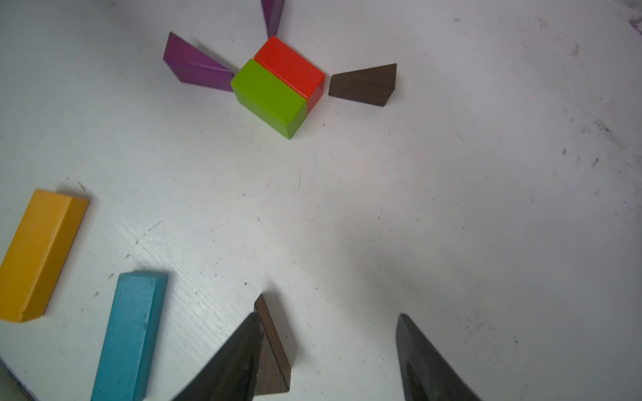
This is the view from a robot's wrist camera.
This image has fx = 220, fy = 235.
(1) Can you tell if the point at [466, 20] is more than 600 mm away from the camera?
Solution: No
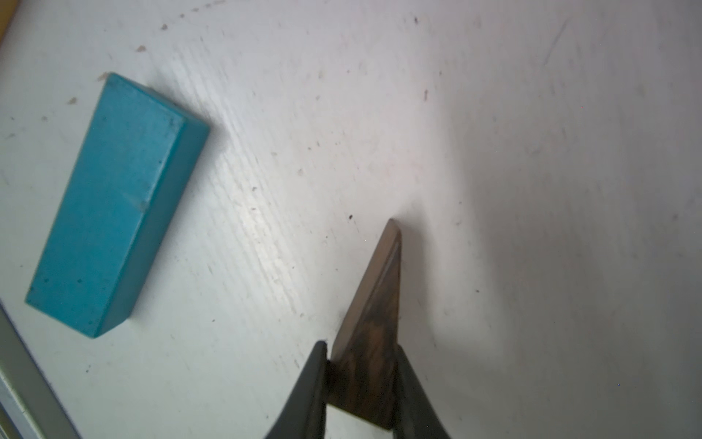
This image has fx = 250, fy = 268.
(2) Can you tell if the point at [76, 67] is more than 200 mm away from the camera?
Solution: No
